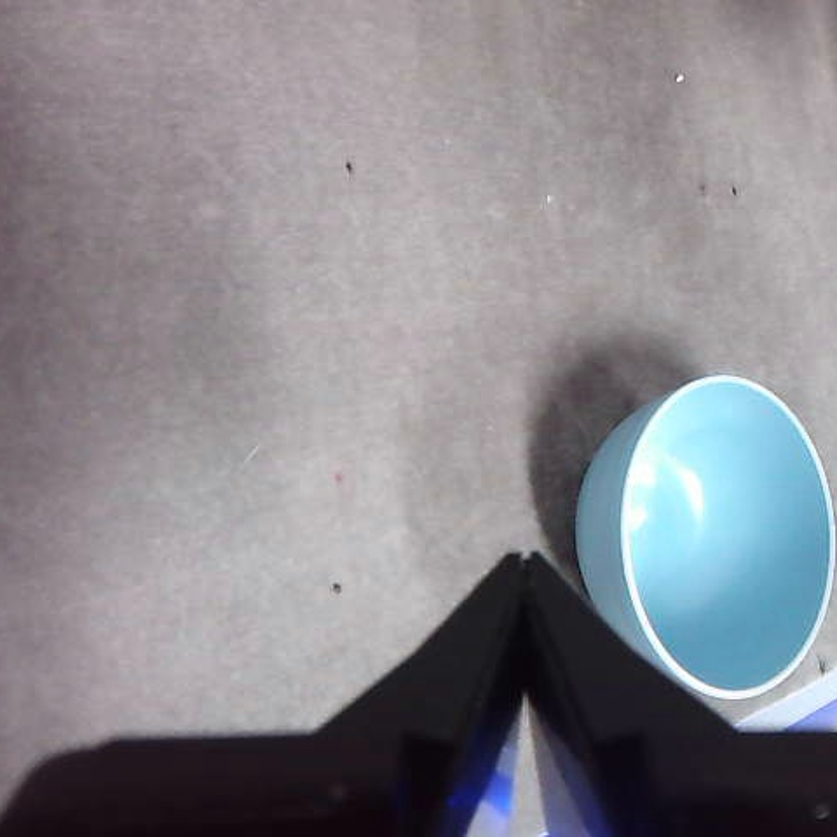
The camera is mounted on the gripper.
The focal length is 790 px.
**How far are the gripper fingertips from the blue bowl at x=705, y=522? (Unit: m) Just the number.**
0.246

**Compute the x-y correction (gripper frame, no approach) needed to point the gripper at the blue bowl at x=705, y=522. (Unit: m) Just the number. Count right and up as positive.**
[0.081, -0.096]

